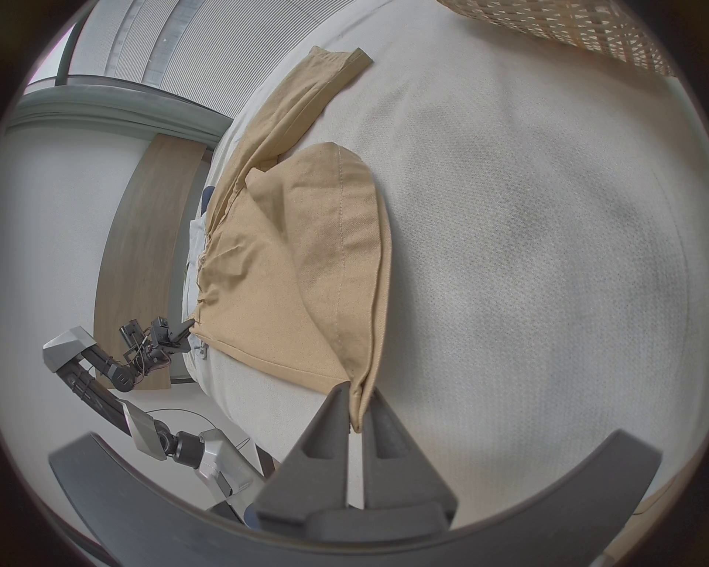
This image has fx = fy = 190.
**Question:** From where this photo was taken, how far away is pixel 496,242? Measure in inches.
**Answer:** The distance between the lens and pixel 496,242 is 3.0 in.

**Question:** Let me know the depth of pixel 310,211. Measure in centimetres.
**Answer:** Relative to the camera, pixel 310,211 sits at a depth of 10.1 cm.

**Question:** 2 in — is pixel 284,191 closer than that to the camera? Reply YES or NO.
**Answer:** NO

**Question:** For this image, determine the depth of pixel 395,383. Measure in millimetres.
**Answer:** Measured from the camera, pixel 395,383 is 101 mm away.

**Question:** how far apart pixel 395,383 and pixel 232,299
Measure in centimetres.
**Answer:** In the real scene, pixel 395,383 and pixel 232,299 are separated by 23.4 cm, point to point.

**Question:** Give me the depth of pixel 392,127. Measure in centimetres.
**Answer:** Pixel 392,127 is at a depth of 12.0 cm.

